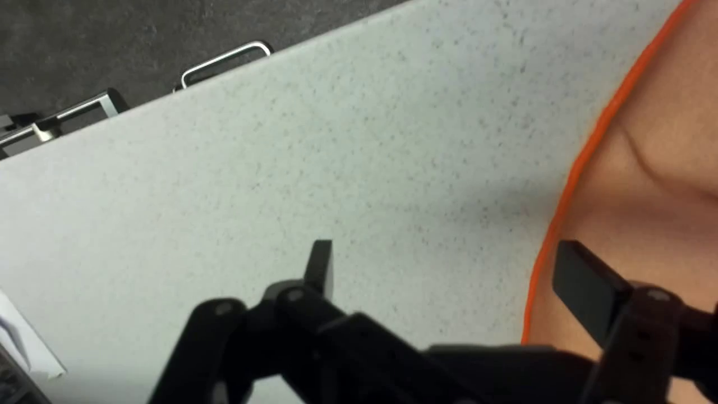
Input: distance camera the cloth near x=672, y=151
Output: Roughly 0.180m
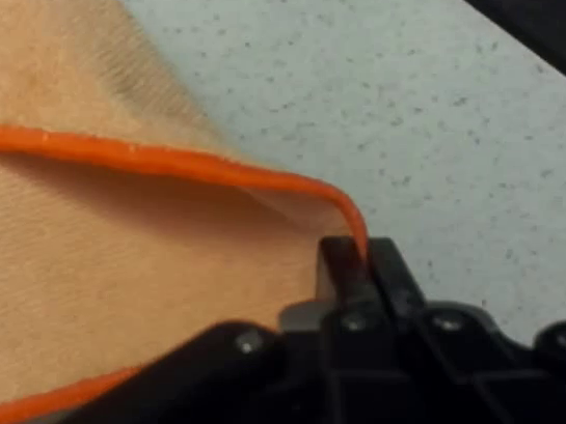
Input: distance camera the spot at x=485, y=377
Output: Roughly 0.108m
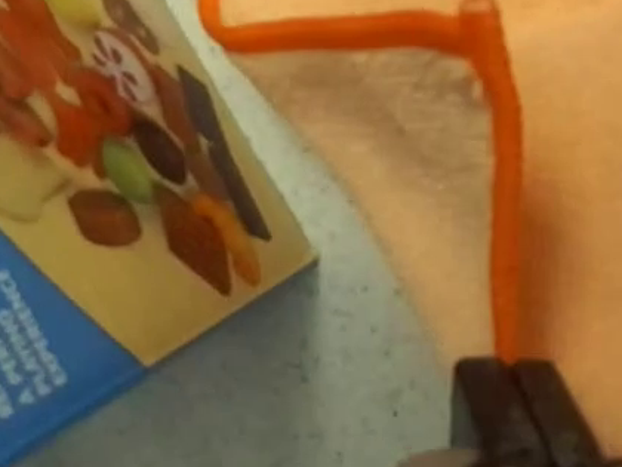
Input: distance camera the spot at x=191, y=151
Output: Roughly 0.251m
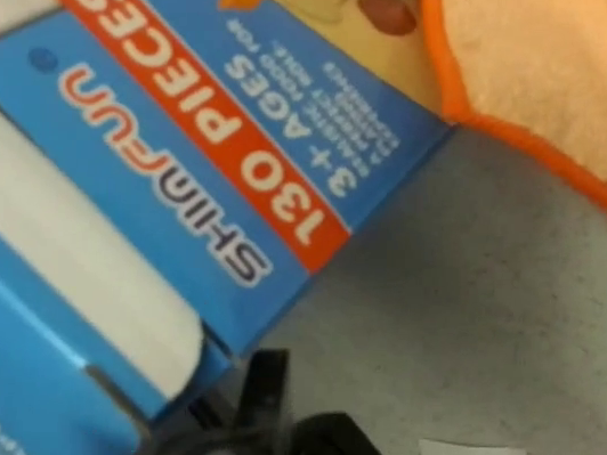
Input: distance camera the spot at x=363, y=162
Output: Roughly 0.170m
